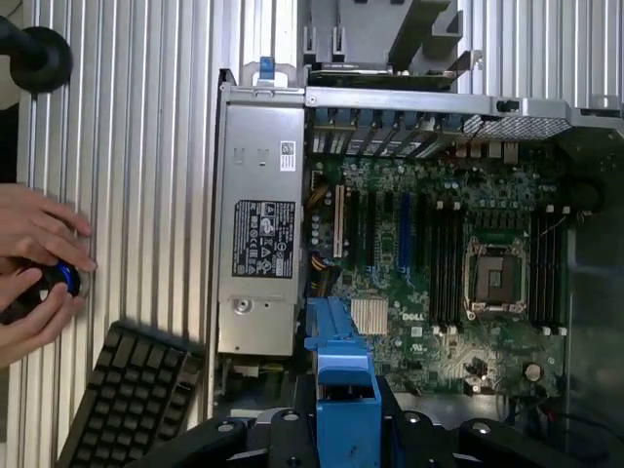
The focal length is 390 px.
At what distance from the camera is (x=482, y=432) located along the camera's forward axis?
91 mm

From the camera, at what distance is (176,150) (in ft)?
1.584

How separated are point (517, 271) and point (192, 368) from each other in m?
0.413

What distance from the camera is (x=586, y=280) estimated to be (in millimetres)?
451

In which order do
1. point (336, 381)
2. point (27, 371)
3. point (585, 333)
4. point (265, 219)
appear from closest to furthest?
point (336, 381) → point (265, 219) → point (585, 333) → point (27, 371)

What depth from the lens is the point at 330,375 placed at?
0.371ft

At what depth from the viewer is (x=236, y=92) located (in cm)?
32.0

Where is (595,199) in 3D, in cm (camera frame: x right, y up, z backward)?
(32.4, 4.5, -43.3)

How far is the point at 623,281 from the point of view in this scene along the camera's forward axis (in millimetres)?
399

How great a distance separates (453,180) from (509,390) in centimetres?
27.0

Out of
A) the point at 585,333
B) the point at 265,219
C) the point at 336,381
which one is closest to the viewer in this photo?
the point at 336,381

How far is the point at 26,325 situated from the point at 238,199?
29.6cm

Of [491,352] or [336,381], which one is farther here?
[491,352]

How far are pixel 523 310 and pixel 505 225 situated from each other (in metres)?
0.107

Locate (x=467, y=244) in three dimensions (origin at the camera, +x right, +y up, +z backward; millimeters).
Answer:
(193, -7, -472)

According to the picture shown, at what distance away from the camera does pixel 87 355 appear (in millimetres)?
479

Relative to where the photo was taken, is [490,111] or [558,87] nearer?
[490,111]

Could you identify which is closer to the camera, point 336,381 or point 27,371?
point 336,381

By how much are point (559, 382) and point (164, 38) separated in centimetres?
66.4

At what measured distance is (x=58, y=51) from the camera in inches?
18.89

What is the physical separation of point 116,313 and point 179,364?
10.8 cm

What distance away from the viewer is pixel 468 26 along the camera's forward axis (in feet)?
1.627

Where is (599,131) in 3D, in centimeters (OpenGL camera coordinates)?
(26.8, 10.0, -35.3)
